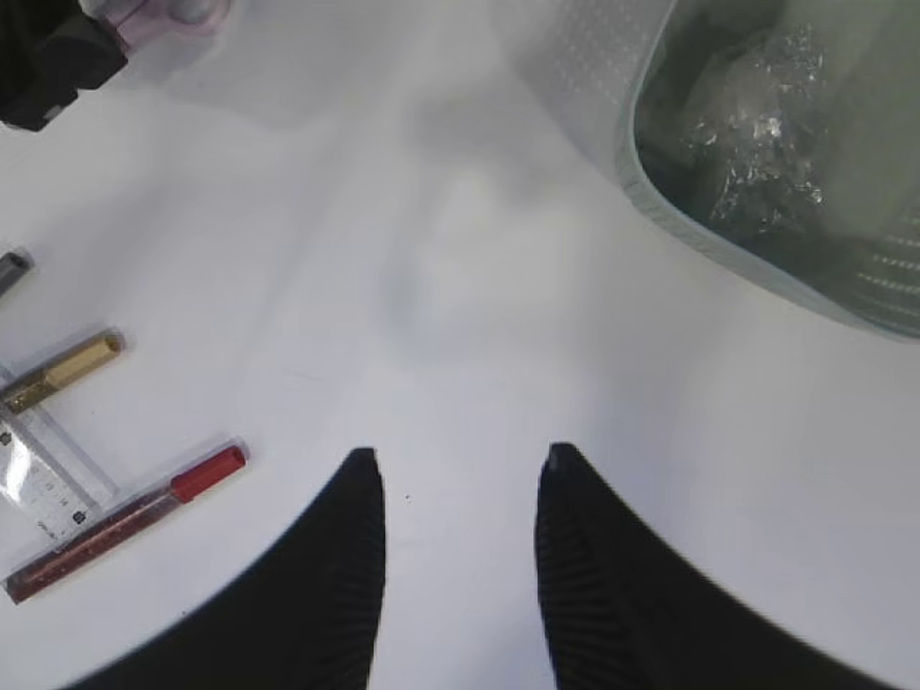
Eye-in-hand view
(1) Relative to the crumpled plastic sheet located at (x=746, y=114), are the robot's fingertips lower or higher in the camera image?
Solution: Lower.
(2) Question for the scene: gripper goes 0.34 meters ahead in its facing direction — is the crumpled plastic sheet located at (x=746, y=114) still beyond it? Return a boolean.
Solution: False
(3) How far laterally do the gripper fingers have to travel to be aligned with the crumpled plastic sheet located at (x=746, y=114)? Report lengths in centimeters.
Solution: Right: 12.3 centimeters.
